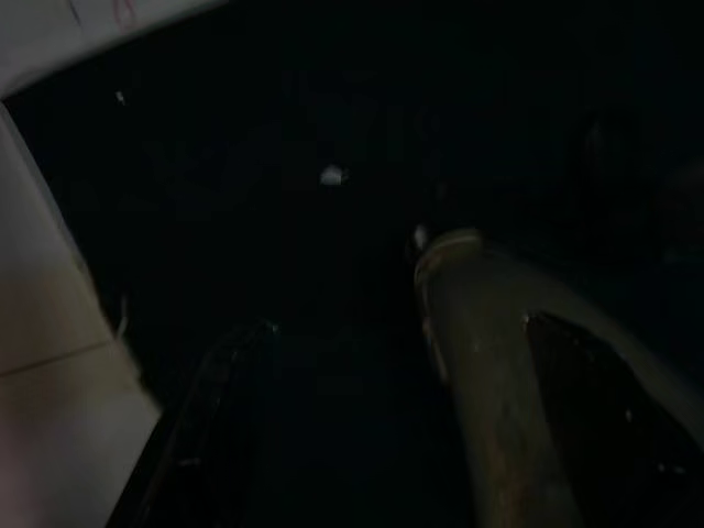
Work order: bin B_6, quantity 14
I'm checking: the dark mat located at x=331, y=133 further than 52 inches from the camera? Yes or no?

No

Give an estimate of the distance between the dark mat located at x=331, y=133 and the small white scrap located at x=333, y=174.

Around 1.9 inches

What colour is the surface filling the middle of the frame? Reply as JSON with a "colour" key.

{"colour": "black"}

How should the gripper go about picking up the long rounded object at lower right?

Improve the lighting first, then close slowly across its narrow width with light force.

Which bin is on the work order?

Bin B_6

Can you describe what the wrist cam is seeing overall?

It's a very dim view looking down at a nearly black surface with a few small light specks on it. A long rounded object comes in from the lower right, next to dark gripper-like parts at the bottom edge. Lighter panels or flooring show along the left side and top-left corner.

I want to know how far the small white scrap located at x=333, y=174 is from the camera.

Around 21.2 inches

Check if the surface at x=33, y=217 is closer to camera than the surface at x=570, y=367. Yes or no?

No

